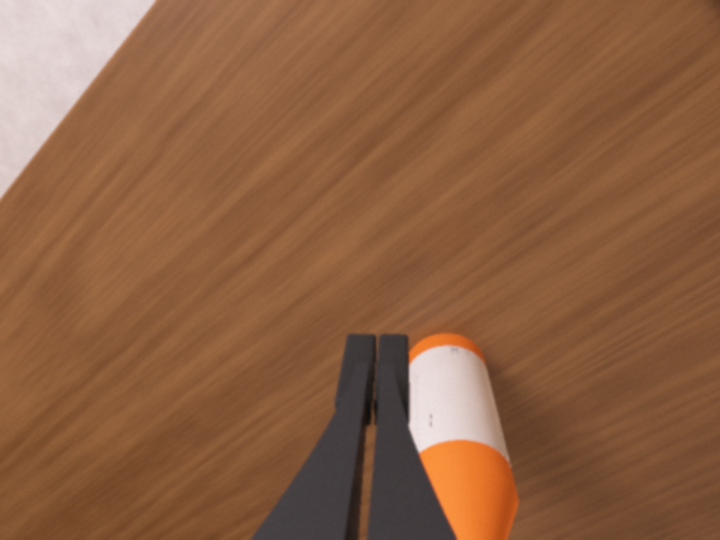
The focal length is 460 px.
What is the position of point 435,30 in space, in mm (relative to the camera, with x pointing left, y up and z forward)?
(-41, 127, 243)

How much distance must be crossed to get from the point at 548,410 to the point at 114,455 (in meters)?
0.373

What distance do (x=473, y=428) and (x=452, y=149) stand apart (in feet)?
0.526

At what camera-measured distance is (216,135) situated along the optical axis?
11.00 inches

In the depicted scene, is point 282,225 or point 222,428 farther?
point 222,428

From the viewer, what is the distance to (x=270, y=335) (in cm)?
34.3

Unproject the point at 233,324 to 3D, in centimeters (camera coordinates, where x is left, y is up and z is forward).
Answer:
(9.2, -4.0, 34.2)

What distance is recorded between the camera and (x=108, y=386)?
0.380 metres

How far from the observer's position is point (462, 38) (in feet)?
0.797

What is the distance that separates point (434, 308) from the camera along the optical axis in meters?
0.321

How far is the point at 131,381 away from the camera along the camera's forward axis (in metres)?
0.375

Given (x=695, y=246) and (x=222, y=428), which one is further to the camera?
(x=222, y=428)

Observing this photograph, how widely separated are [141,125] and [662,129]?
304 millimetres

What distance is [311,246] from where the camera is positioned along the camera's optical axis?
0.307 meters

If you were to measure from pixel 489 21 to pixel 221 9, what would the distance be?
0.467 feet

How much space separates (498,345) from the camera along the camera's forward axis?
33.0 cm
